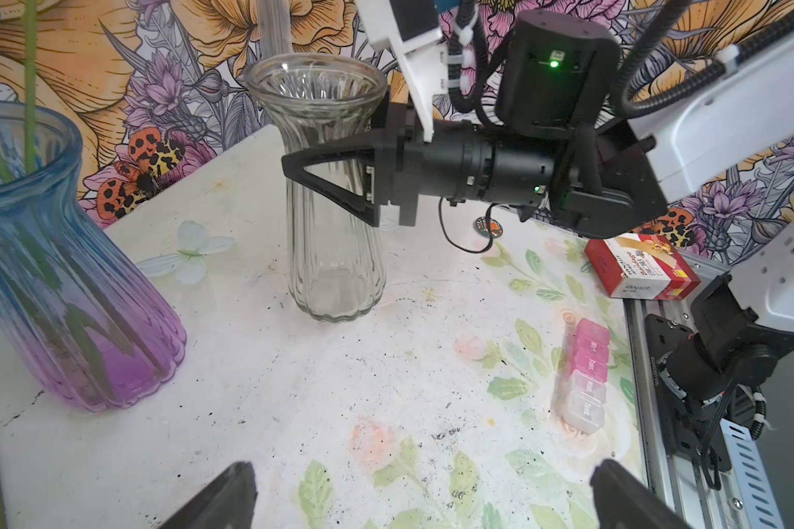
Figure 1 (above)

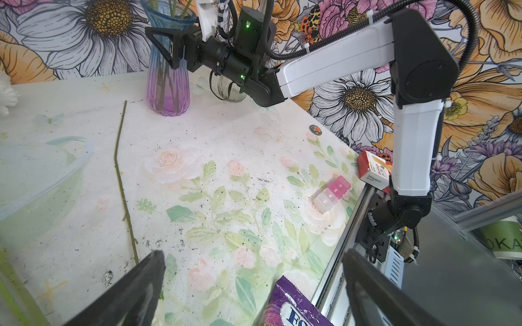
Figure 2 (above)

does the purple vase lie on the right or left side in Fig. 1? left
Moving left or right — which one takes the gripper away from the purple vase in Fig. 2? right
